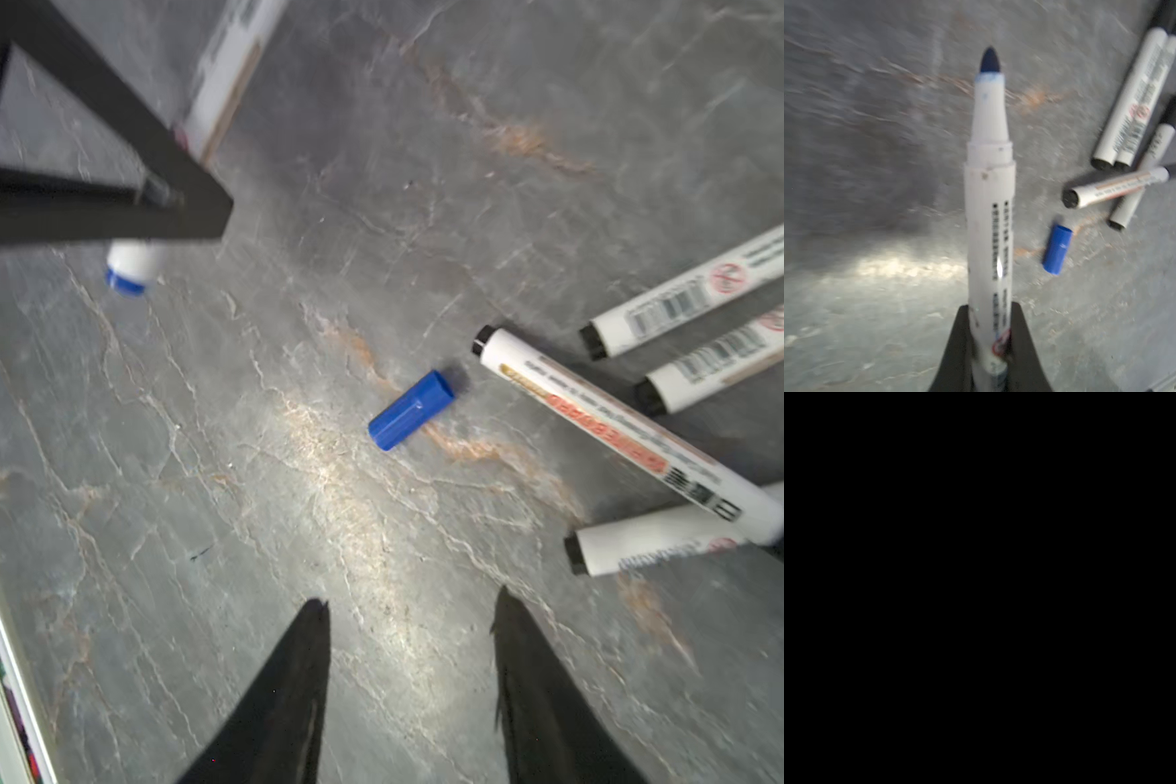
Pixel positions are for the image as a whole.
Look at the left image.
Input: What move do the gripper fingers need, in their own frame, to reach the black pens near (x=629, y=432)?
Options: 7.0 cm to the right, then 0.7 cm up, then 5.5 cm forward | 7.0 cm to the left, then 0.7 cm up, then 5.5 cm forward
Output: 7.0 cm to the right, then 0.7 cm up, then 5.5 cm forward
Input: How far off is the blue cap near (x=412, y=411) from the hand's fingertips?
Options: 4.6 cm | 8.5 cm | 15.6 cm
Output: 8.5 cm
